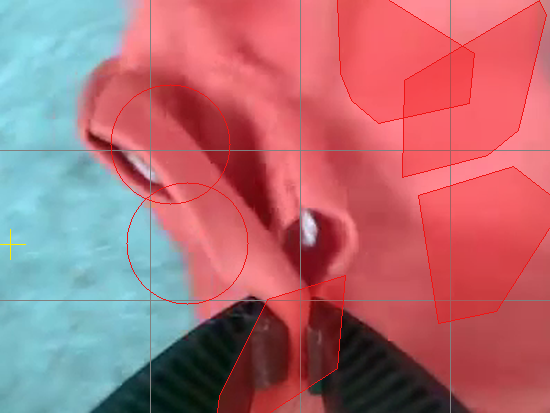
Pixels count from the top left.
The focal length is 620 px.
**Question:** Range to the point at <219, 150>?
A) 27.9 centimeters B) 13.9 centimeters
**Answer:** B

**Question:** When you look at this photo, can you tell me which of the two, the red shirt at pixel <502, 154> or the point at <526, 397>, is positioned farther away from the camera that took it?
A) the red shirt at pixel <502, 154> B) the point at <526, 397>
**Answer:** B

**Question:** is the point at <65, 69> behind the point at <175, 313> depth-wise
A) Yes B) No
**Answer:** B

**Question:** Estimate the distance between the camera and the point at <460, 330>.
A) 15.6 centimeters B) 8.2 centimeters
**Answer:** A

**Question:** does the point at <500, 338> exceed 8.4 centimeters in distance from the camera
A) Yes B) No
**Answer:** A

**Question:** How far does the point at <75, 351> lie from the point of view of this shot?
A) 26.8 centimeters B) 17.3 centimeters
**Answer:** B

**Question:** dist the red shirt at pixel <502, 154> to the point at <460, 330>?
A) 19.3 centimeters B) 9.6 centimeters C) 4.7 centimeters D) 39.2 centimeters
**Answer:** C

